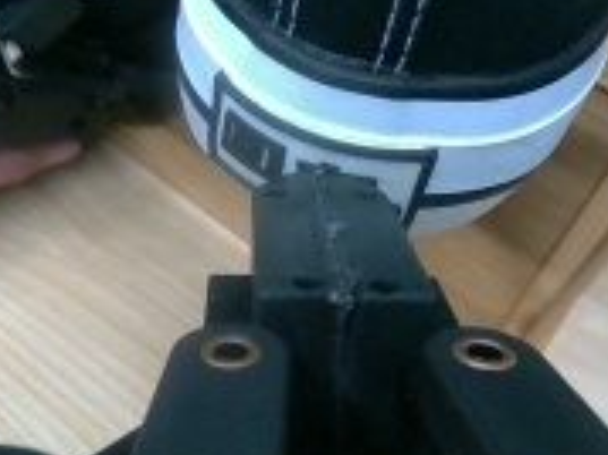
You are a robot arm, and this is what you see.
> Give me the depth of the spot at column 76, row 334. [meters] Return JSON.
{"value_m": 0.320}
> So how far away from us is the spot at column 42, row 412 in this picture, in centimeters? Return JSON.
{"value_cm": 30.0}
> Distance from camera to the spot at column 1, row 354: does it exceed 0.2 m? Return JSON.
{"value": true}
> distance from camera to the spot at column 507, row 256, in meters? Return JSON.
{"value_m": 0.363}
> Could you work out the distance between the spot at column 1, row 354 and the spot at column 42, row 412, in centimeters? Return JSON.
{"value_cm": 3.3}
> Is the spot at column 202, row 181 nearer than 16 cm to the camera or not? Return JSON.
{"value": false}
